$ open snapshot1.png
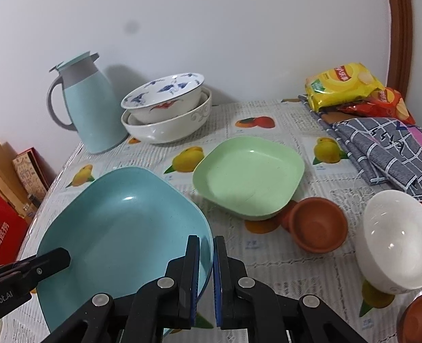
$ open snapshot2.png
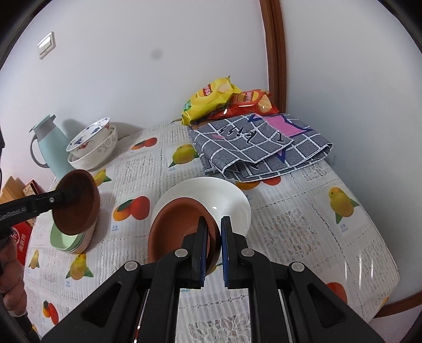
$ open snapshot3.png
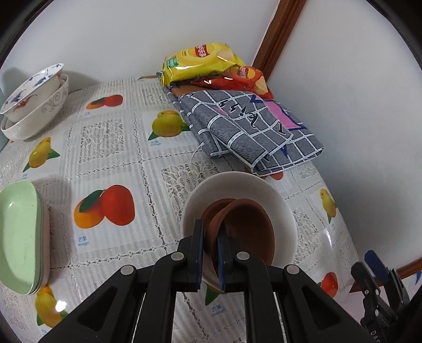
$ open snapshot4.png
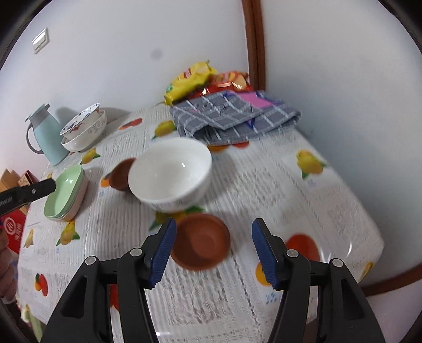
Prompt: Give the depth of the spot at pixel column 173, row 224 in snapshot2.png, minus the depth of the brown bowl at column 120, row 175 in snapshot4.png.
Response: -14.7 centimeters

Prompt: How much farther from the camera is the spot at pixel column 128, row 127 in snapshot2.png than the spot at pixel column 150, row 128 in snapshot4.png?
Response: 10.4 centimeters

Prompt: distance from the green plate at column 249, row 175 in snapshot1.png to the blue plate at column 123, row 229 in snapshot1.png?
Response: roughly 20.9 centimeters

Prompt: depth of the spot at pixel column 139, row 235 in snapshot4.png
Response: roughly 21.0 centimeters

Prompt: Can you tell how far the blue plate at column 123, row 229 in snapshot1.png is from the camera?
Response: roughly 15.3 centimeters

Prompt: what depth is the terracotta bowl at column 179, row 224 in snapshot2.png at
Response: roughly 12.8 centimeters

